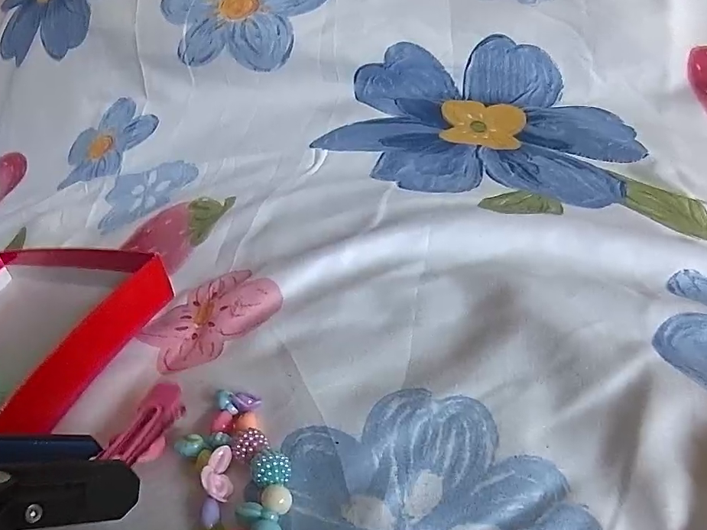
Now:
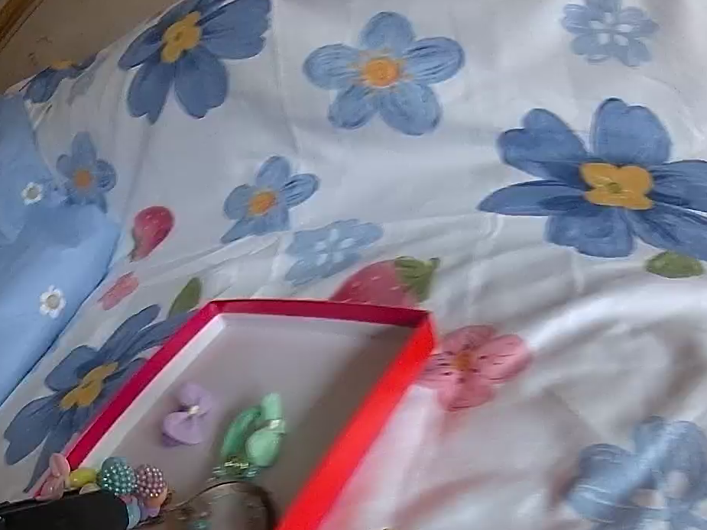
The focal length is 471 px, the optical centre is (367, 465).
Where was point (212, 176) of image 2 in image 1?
[63, 119]
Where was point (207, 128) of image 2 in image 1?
[64, 69]
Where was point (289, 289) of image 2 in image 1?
[96, 237]
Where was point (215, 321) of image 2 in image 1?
[1, 273]
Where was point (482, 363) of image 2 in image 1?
[221, 315]
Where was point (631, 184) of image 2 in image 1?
[500, 123]
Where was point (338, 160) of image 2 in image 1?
[182, 100]
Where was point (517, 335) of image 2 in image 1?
[271, 279]
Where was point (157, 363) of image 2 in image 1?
out of view
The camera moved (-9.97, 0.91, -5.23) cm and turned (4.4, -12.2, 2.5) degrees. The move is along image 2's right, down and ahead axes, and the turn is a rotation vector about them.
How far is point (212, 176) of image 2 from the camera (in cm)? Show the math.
Same point in image 1: (63, 119)
Lens distortion: too large to triangulate
Depth ~ 54.7 cm
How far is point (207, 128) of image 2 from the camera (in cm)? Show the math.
Same point in image 1: (64, 69)
Lens distortion: too large to triangulate
Depth ~ 49.4 cm
